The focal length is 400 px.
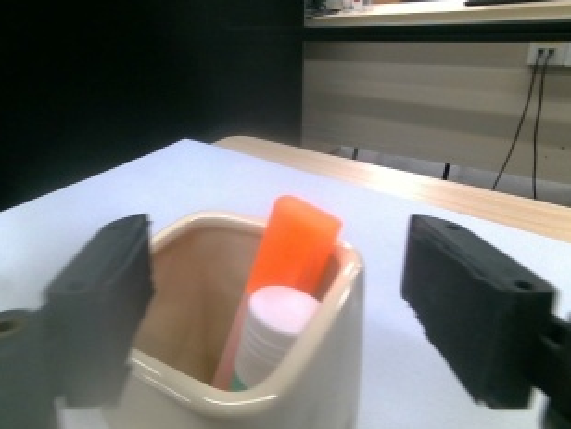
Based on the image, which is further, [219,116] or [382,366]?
[219,116]

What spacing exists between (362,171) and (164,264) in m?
0.378

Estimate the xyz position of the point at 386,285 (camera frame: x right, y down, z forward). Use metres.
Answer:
(0.069, 0.049, 0.288)

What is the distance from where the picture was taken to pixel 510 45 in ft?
3.918

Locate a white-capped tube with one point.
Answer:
[273, 325]

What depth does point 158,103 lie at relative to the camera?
3.250ft

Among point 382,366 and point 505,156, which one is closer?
point 382,366

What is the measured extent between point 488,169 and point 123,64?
1149 mm

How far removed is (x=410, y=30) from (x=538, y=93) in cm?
48.6

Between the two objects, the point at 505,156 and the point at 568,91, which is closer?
the point at 568,91

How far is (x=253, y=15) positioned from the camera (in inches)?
44.74

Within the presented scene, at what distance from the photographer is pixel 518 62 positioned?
119.7 cm

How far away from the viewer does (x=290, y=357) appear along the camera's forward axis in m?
0.103

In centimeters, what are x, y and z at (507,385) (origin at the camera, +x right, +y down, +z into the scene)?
(3.9, 3.0, 7.6)

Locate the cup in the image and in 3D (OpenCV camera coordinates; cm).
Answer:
(314,383), at (0.7, 4.5, 10.8)

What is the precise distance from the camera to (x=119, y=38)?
873mm

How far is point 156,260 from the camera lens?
0.155m

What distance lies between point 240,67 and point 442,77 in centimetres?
64.4

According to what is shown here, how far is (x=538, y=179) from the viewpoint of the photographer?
4.282 feet
